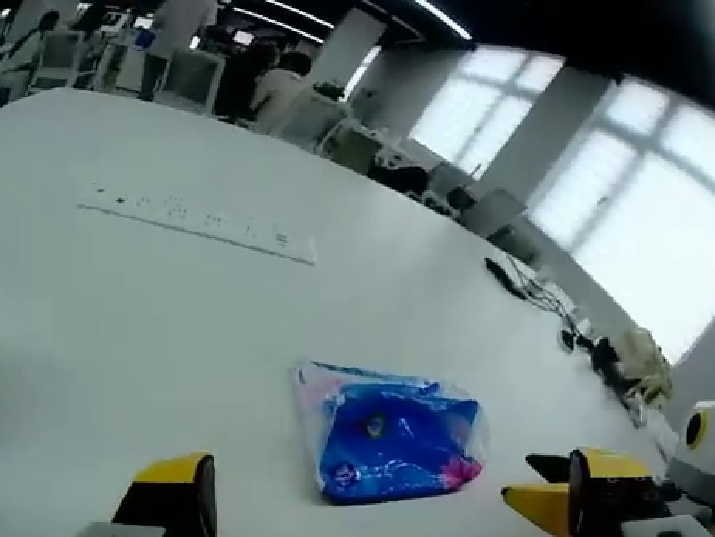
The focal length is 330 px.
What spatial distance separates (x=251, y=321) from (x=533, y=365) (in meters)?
0.446

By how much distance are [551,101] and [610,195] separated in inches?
46.48

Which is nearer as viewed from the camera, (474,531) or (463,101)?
(474,531)

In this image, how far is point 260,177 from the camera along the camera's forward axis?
0.530 m

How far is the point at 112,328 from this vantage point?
169 millimetres

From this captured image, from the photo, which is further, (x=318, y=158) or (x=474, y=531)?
(x=318, y=158)

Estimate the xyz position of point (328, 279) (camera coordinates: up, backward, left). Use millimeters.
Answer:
(-12, -361, 31)

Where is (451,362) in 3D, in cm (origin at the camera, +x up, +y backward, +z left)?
(-10.4, -34.6, -10.5)

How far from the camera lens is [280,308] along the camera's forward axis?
278 mm

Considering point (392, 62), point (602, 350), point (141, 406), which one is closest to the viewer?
point (141, 406)

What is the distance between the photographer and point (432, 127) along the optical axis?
383.0cm

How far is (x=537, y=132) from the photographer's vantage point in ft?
8.127

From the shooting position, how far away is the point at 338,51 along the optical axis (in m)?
4.592

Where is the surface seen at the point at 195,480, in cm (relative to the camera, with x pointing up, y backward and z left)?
(-6.2, -7.6, 5.2)

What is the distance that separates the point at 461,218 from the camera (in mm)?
2056

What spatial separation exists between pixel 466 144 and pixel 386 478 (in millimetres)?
3654

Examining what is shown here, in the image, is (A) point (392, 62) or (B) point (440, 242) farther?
(A) point (392, 62)

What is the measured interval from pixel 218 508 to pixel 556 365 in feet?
2.029

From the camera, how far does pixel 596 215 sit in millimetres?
1918

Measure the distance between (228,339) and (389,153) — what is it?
3.025m

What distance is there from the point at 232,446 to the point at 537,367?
0.495m

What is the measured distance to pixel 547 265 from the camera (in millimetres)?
2137

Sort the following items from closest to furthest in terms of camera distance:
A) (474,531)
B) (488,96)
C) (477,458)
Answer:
(474,531) → (477,458) → (488,96)
